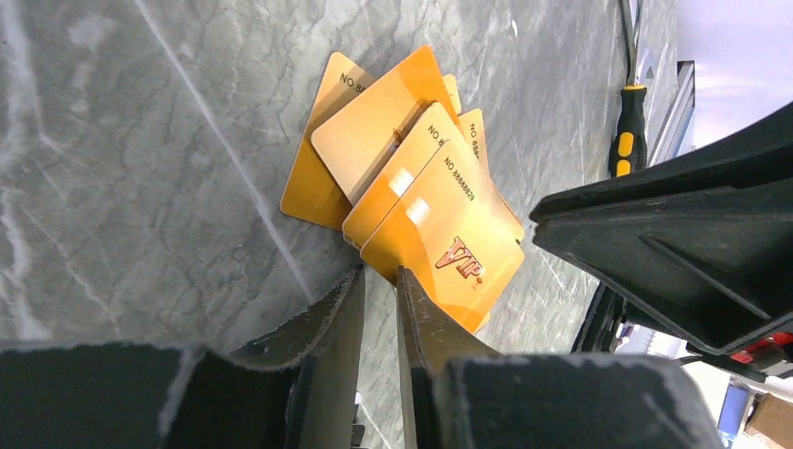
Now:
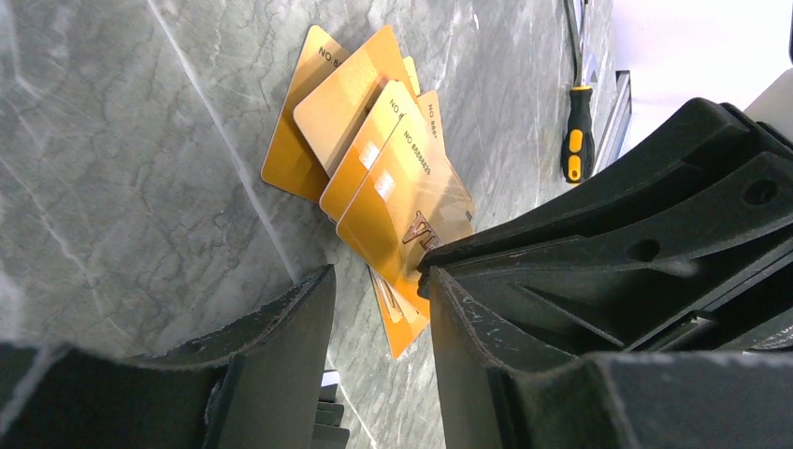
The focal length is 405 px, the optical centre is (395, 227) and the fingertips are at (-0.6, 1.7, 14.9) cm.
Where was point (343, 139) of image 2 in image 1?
[372, 168]
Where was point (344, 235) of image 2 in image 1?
[369, 259]
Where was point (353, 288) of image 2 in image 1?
[376, 311]
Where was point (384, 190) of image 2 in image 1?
[417, 216]
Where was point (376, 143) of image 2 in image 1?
[409, 170]
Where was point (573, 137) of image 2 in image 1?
[623, 140]
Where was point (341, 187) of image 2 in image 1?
[367, 213]
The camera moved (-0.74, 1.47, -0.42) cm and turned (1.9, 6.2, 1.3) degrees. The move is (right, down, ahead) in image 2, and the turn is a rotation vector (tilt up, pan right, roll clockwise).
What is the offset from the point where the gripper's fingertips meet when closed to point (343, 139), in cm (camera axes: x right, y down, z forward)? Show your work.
Same point in image 1: (372, 168)
Lens distortion: small
Without the rotation = (372, 168) rotated by (-1.9, -6.2, -1.3) degrees = (327, 182)
Shift in y = 182 - 139 = 43 px
Pixels from centre = 182 - 227 = -45 px
Depth = (focal length * move down - pixels from centre * move ahead) / shift = (405 * 1.47 - (-45) * (-0.42)) / 43 = (595.35 - 18.9) / 43 = 576.45 / 43 = 13.4 cm
Right of the camera = (x - centre x) * depth / focal length = (343 - 395) * 13.4 / 405 = -1.7 cm
Down from the camera = (y - centre y) * depth / focal length = (139 - 227) * 13.4 / 405 = -2.9 cm
Offset = (right, down, depth) - fingertips = (-1.7, -2.9, 13.4) - (-0.6, 1.7, 14.9) = (-1.1, -4.6, -1.5) cm
Between the fingers? no
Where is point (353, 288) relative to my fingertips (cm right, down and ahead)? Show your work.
Same point in image 1: (376, 311)
Lens distortion: small
Without the rotation = (376, 311) rotated by (-1.9, -6.2, -1.3) degrees = (333, 327)
Shift in y = 327 - 288 = 39 px
Pixels from centre = 327 - 227 = 100 px
Depth = (focal length * move down - pixels from centre * move ahead) / shift = (405 * 1.47 - 100 * (-0.42)) / 39 = (595.35 - (-42)) / 39 = 637.35 / 39 = 16.3 cm
Right of the camera = (x - centre x) * depth / focal length = (353 - 395) * 16.3 / 405 = -1.7 cm
Down from the camera = (y - centre y) * depth / focal length = (288 - 227) * 16.3 / 405 = 2.5 cm
Offset = (right, down, depth) - fingertips = (-1.7, 2.5, 16.3) - (-0.6, 1.7, 14.9) = (-1.1, 0.8, 1.4) cm
Between the fingers? maybe
